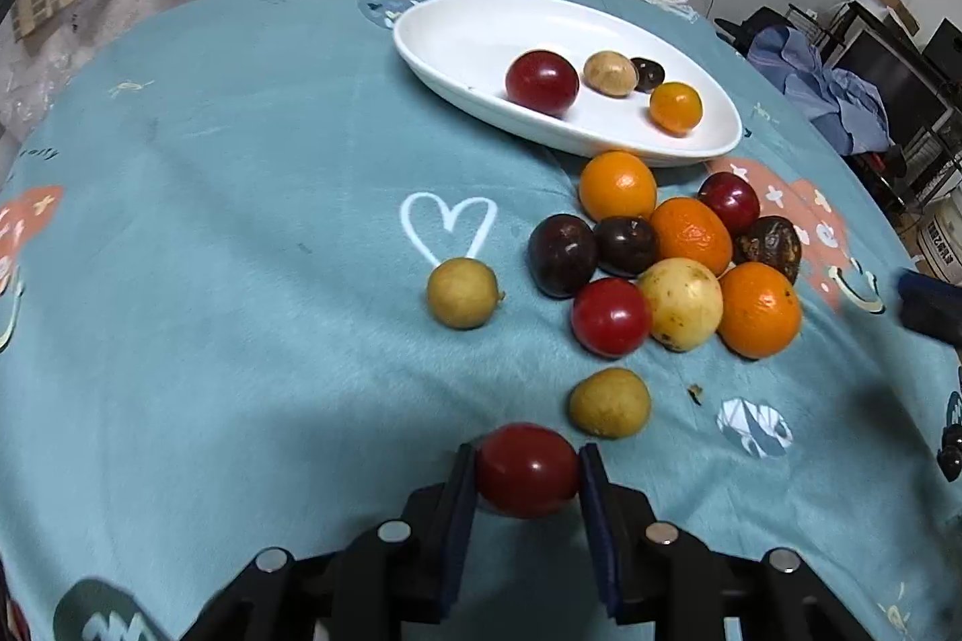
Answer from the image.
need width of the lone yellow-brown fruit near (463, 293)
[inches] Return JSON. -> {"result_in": 1.0}
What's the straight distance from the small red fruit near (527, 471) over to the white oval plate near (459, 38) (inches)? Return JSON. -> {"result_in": 12.1}
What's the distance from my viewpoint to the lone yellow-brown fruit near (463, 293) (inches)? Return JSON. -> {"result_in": 5.5}
